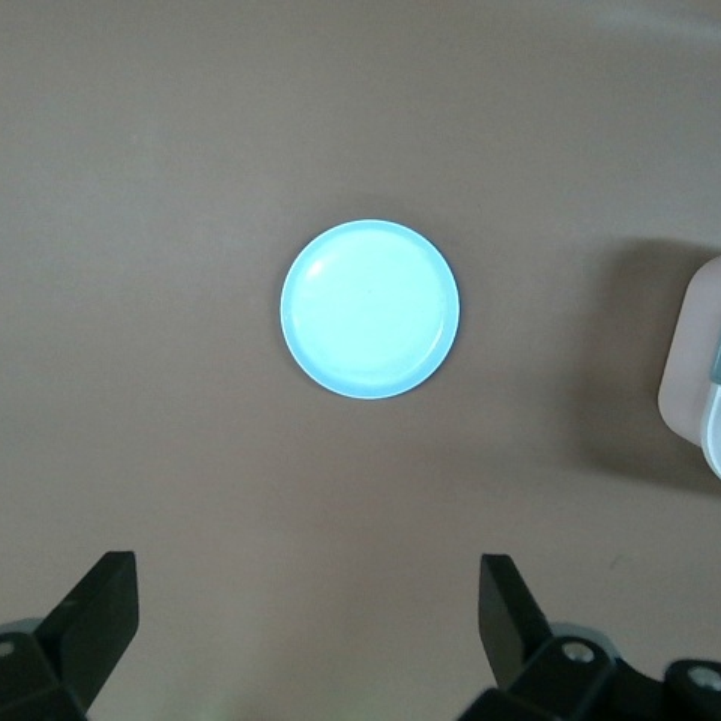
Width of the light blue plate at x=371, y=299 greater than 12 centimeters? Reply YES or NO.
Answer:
YES
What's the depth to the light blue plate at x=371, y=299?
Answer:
Around 61.6 centimeters
